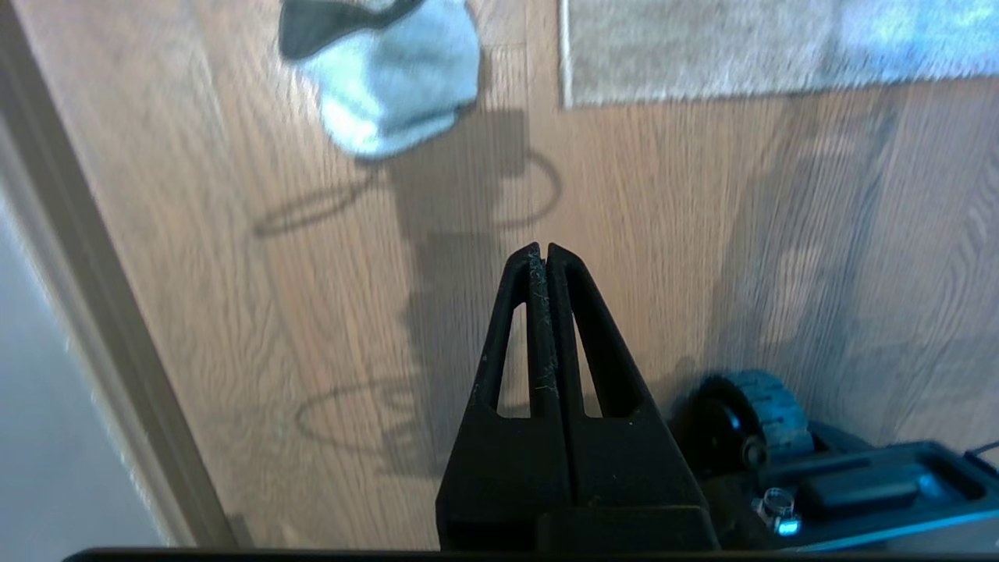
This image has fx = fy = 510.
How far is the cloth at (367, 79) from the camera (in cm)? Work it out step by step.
True size ≈ 12.6 cm
Edge pixels: (307, 79), (478, 79)
Size in the image = 478 − 307 = 171 px
Distance = focal length × true size ÷ size in the image = 510 × 12.6 ÷ 171 = 37.6 cm
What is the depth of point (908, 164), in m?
0.536
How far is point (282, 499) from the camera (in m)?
0.583
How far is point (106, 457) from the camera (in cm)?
42.0
